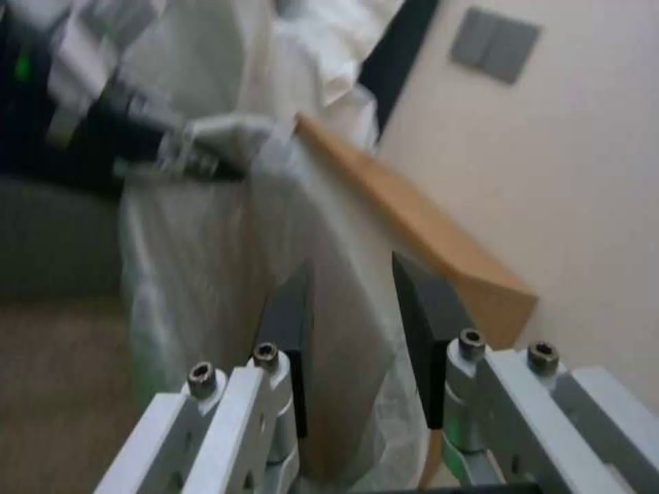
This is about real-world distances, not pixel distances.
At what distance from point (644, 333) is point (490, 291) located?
26.4 centimetres

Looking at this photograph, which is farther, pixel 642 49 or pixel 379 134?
pixel 379 134

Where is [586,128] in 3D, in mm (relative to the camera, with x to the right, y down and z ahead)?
(447, -158, 576)

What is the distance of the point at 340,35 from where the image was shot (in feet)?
2.425

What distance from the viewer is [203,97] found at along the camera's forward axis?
1.722ft

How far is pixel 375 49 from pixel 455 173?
0.304 metres

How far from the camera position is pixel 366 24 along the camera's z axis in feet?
2.501

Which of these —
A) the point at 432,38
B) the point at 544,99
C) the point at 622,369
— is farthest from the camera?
the point at 432,38

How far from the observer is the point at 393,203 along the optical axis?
1.518ft

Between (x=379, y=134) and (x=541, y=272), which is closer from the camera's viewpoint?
(x=541, y=272)

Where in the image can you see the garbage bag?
(343, 330)

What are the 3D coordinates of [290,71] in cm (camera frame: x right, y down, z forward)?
(-7.9, -26.9, 67.2)

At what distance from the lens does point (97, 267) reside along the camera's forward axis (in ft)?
2.057

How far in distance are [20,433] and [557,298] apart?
0.844 metres

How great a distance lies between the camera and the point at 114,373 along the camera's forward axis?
1.911 feet

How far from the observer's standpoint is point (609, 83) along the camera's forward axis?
559 millimetres

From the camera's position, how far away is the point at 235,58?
463 millimetres

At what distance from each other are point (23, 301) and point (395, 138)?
81.7 cm
